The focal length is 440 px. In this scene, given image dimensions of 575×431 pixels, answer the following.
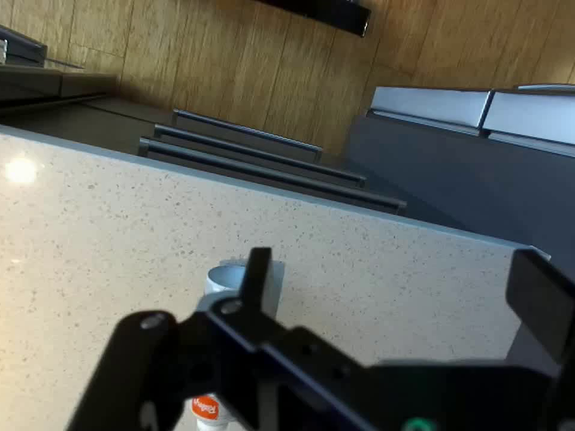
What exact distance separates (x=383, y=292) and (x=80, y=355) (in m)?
0.330

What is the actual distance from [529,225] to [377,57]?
0.884 metres

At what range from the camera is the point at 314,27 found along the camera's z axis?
49.69 inches

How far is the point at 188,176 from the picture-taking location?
42.8 cm

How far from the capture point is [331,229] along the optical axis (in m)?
0.470

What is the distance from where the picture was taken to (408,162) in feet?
3.175

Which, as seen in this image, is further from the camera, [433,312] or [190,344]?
[433,312]

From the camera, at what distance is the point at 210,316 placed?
112 mm

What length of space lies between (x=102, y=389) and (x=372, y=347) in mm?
477

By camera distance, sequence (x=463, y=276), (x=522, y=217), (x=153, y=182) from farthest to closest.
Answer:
(x=522, y=217) → (x=463, y=276) → (x=153, y=182)

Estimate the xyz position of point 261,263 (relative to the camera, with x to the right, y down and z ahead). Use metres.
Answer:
(-0.008, 0.016, 0.142)

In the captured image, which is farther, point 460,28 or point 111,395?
point 460,28

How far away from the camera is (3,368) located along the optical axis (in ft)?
1.485

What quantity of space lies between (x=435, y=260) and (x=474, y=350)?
5.83 inches

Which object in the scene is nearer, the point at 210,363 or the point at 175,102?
the point at 210,363

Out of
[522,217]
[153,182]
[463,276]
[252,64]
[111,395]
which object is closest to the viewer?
[111,395]

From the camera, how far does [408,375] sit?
89 mm

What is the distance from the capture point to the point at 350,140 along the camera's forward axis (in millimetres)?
1342

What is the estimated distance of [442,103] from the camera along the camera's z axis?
36.53 inches

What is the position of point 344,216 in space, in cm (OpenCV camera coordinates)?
(6.2, 0.2, 46.9)

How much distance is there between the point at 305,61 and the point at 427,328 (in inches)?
38.09

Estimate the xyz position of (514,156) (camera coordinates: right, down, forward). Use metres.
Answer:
(0.345, -0.090, 0.654)

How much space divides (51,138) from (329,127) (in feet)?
3.388
